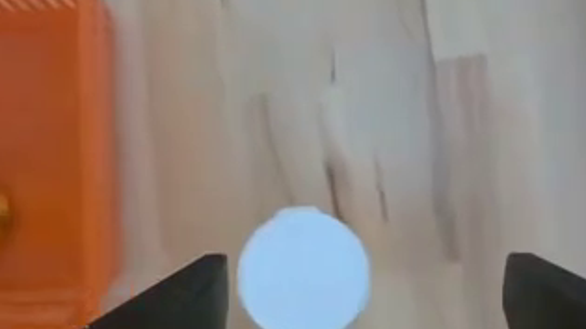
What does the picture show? A blurry view of a round white object between two dark gripper fingers, with part of an orange container at the left, on a wooden surface.
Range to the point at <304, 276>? 205 millimetres.
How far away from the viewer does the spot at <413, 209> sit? 269 millimetres.
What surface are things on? A light wooden surface
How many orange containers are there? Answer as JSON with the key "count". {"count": 1}
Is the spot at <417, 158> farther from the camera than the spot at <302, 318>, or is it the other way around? The spot at <417, 158>.
